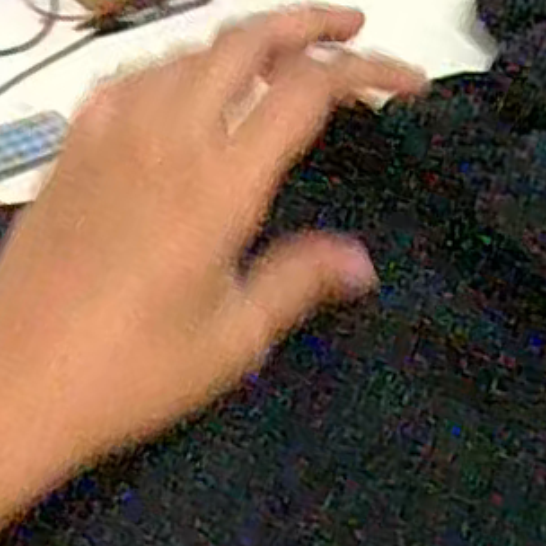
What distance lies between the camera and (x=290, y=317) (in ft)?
1.072

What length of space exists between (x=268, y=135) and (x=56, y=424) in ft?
0.311

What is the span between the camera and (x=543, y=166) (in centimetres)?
64.1

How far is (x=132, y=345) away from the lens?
0.963 feet

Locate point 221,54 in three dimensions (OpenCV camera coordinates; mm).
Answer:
(-14, -62, 308)

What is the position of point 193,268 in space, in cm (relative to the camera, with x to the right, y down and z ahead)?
(-2.1, -0.1, 29.7)

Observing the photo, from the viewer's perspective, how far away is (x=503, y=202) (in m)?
0.627

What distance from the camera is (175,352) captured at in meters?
0.301

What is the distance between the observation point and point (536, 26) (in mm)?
703

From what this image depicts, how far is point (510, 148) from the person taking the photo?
646mm

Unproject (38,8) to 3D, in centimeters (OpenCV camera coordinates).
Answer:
(-16.6, -18.8, 76.1)

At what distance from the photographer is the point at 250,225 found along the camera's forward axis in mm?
301

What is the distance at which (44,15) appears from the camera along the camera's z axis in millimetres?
756
